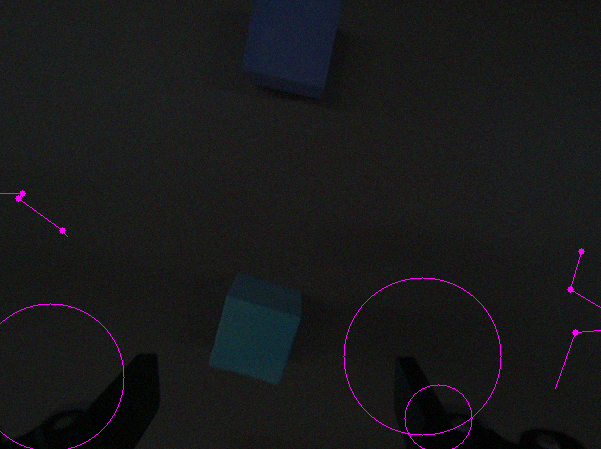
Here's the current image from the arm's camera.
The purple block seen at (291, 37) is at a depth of 275 mm.
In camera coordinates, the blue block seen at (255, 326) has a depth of 312 mm.
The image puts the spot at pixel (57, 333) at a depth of 375 mm.
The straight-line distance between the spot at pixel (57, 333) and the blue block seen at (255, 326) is 202 mm.
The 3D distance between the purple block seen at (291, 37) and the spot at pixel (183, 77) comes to 110 mm.
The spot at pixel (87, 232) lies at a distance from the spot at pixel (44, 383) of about 157 mm.
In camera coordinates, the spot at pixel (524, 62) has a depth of 335 mm.
